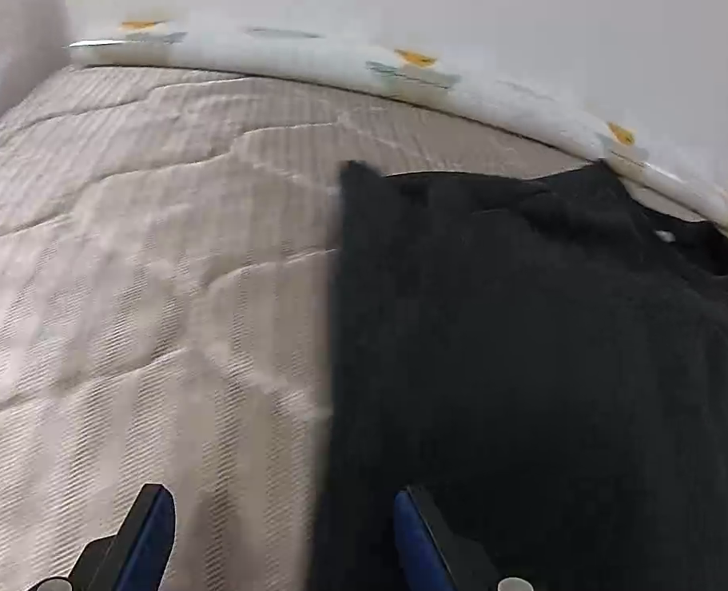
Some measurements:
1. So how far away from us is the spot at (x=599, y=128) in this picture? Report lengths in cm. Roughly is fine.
47 centimetres
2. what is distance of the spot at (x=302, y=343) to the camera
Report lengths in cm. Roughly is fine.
19 centimetres
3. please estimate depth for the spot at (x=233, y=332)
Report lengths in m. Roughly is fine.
0.19 metres
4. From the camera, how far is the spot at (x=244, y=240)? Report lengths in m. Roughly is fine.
0.23 metres
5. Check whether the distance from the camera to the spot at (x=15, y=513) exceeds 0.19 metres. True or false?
False
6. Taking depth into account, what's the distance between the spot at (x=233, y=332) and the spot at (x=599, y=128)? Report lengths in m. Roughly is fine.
0.46 metres
